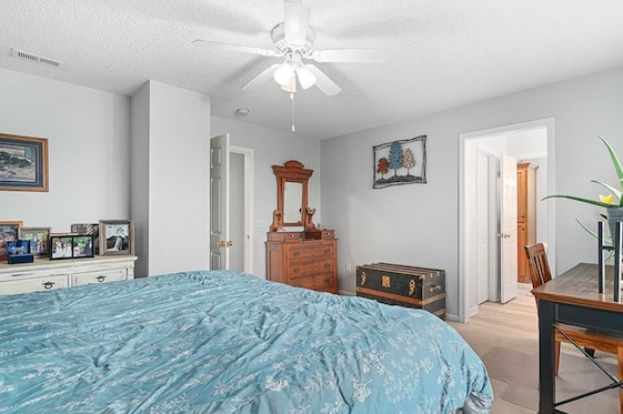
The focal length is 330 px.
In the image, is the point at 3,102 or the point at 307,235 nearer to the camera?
the point at 3,102

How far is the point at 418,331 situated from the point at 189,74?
9.23 ft

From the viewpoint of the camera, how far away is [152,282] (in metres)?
2.16

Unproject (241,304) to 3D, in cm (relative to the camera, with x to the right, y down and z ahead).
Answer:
(-35, 50, 169)

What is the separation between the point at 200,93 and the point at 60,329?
2.68 metres

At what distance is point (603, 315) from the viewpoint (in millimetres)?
1576

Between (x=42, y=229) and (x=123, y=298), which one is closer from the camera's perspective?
(x=123, y=298)

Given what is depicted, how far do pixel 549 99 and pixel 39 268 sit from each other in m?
4.65

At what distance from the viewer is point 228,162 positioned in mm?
3617

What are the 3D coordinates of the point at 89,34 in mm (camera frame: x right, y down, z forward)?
(-1526, -1186, 2365)

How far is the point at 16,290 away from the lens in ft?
8.45

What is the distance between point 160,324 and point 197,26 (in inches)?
74.0

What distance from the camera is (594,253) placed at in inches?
110

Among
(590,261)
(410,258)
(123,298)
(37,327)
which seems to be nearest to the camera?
(37,327)

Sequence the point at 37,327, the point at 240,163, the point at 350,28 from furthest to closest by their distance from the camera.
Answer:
the point at 240,163 → the point at 350,28 → the point at 37,327

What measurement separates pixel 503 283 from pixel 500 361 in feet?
6.56

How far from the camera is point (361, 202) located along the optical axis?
16.0ft

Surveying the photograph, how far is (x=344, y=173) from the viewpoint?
16.8ft

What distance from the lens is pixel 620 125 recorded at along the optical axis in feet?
8.81

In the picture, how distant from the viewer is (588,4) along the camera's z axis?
1.89 metres

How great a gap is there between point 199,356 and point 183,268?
7.79 feet

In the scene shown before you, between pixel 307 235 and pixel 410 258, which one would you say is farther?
pixel 307 235

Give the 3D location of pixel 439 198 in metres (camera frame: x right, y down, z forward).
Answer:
(1.58, -0.11, 3.96)
